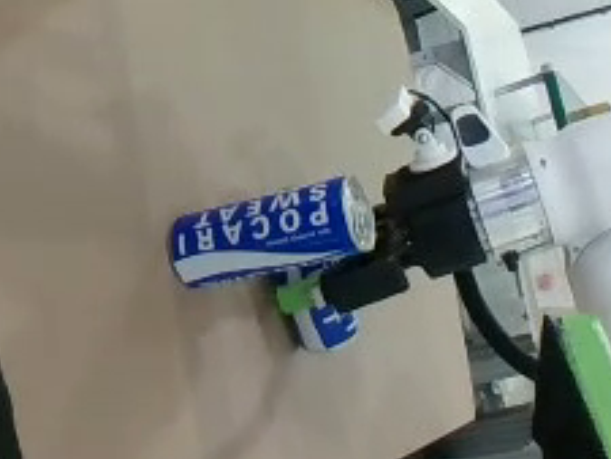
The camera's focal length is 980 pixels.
**Question:** Width of the can at x=316, y=226 please. Answer in centimeters.
**Answer:** 5.0

**Question:** How long is the can at x=316, y=226? Answer in centimeters.
**Answer:** 13.8

